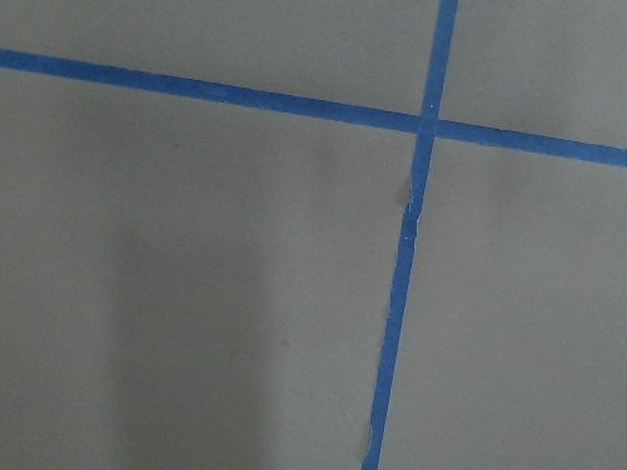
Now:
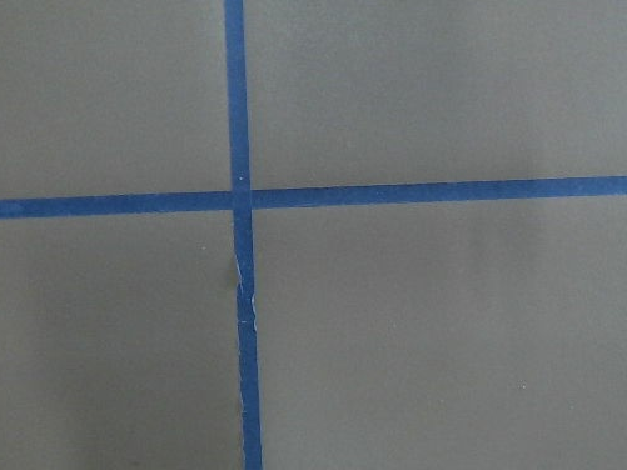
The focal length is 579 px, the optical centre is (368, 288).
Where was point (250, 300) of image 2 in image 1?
[416, 220]
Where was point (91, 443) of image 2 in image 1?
[251, 318]
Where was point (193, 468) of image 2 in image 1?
[335, 357]
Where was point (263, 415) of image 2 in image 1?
[405, 324]
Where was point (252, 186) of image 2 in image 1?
[439, 116]
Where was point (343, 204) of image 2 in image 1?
[518, 149]
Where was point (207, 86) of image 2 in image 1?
[418, 12]
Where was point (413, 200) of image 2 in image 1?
[581, 158]
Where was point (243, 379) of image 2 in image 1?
[394, 289]
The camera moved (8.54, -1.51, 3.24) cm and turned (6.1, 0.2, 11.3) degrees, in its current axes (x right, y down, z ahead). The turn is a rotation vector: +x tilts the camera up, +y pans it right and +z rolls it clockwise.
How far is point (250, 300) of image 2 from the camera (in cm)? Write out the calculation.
In image 1: (416, 220)
Lens distortion: small
With the camera's turn undone = (416, 220) rotated by (-6.1, -0.2, -11.3) degrees = (406, 274)
Shift in x = 406 − 250 = 156 px
Pixels from centre = 406 − 368 = 38 px
Depth = (focal length × move right − pixels from centre × move ahead) ÷ shift = (579 × 8.54 − 38 × 3.24) ÷ 156 = (4944.66 − 123.12) ÷ 156 = 4821.54 ÷ 156 = 30.9 cm
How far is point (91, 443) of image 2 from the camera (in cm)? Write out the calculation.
In image 1: (251, 318)
Lens distortion: small
With the camera's turn undone = (251, 318) rotated by (-6.1, -0.2, -11.3) degrees = (262, 403)
Shift in x = 262 − 91 = 171 px
Pixels from centre = 262 − 368 = -106 px
Depth = (focal length × move right − pixels from centre × move ahead) ÷ shift = (579 × 8.54 − (-106) × 3.24) ÷ 171 = (4944.66 − (-343.44)) ÷ 171 = 5288.1 ÷ 171 = 30.9 cm
